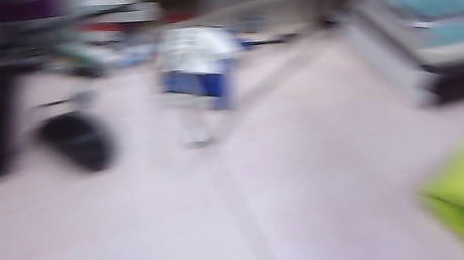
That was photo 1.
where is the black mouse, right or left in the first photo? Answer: Left
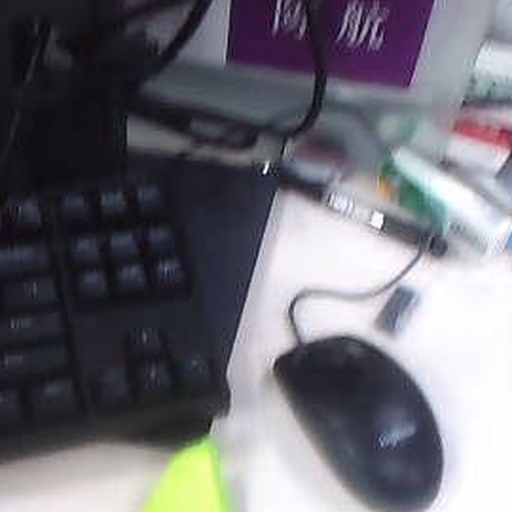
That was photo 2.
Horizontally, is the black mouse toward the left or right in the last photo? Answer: Right
